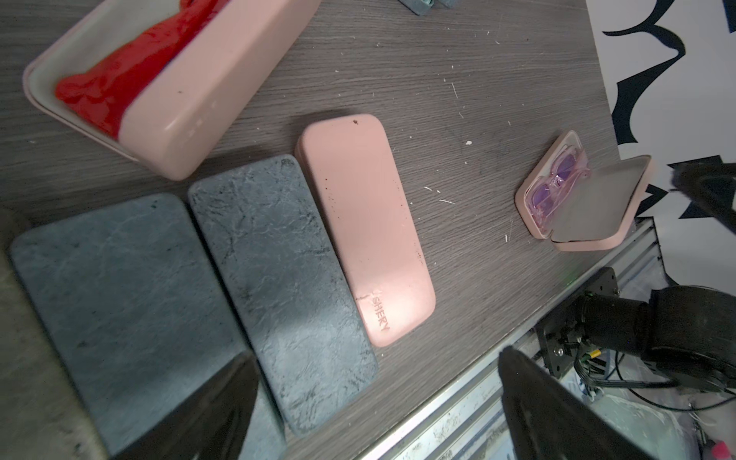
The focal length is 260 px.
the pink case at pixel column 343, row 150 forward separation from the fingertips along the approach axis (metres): 0.125
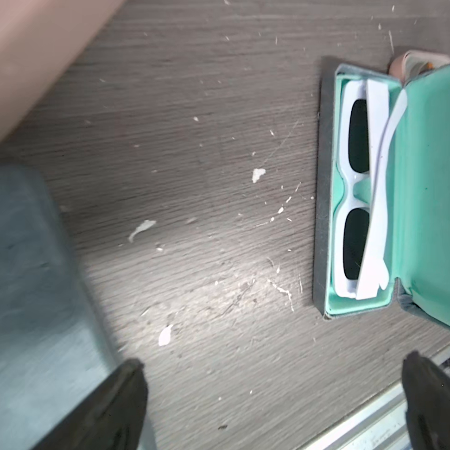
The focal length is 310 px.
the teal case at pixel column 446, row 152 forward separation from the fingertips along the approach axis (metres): 0.135
